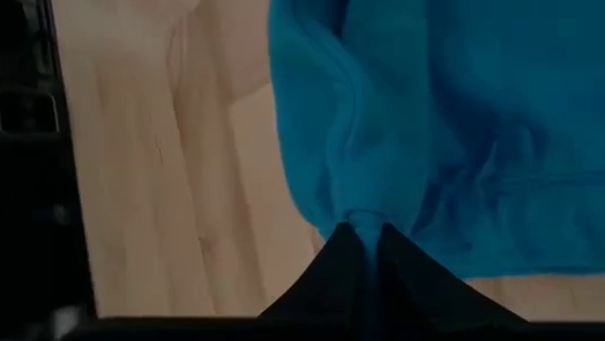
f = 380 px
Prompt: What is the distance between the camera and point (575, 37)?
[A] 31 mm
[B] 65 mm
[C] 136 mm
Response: C

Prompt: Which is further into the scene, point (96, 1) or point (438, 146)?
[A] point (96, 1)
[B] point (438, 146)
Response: A

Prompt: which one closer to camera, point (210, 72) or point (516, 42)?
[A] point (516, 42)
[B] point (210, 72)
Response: A

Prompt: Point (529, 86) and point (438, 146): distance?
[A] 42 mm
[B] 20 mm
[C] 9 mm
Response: A

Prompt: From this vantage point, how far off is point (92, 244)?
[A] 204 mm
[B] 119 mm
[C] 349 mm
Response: C

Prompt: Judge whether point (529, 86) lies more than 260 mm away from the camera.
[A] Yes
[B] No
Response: B

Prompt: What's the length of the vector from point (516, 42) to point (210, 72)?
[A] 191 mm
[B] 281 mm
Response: A

